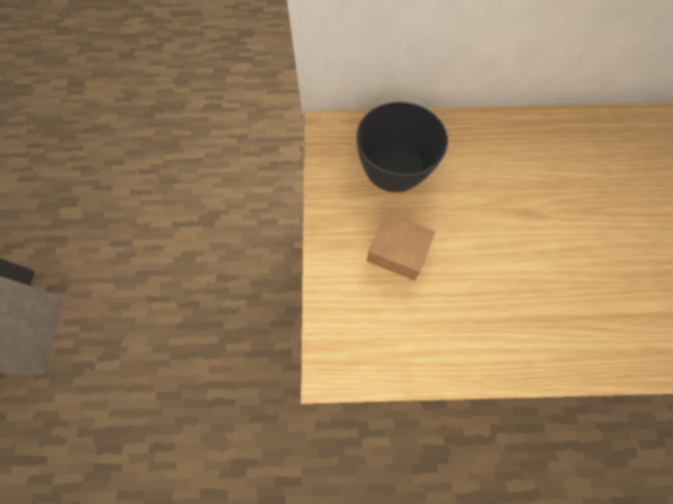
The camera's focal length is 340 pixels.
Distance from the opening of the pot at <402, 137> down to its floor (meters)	0.129
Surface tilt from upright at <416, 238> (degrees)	90
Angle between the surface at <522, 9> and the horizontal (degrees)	90
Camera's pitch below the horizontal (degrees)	69
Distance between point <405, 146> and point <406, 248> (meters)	0.372
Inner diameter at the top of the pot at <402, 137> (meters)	0.231
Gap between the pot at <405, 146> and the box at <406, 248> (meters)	0.083
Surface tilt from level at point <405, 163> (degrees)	0
